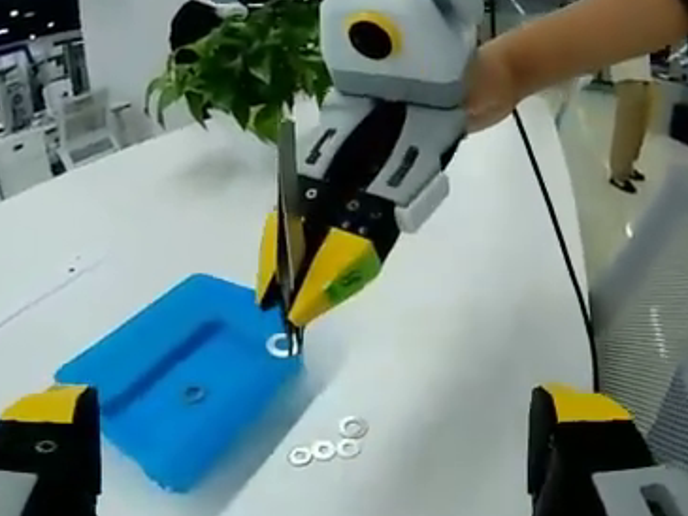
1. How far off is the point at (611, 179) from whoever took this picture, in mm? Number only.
2643
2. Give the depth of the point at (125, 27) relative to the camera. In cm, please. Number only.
249.6
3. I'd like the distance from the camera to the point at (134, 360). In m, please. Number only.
0.284
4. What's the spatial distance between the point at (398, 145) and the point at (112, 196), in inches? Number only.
27.5
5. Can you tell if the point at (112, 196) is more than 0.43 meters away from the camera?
Yep
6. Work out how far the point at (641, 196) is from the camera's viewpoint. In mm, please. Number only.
2387
